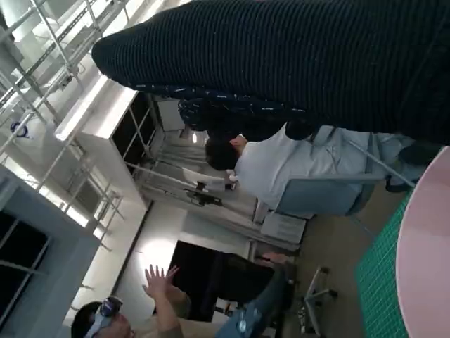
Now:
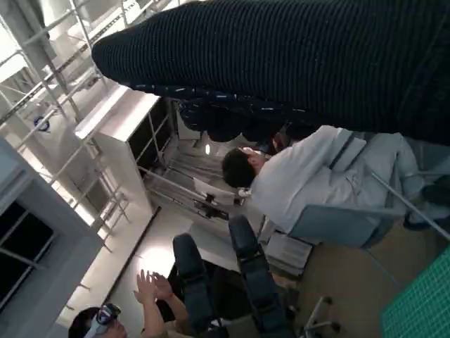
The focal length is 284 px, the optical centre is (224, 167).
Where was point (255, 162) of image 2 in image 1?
[237, 143]
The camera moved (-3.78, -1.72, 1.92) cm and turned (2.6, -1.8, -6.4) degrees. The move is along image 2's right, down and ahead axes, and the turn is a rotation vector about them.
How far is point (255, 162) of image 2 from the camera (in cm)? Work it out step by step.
In image 1: (237, 143)
Lens distortion: small
Corrected for the turn = (237, 143) rotated by (-2.6, 1.8, 6.4) degrees = (248, 158)
Parallax in x = 248 − 255 = -7 px, too small to triangulate
Estimated depth ≈ 154.5 cm
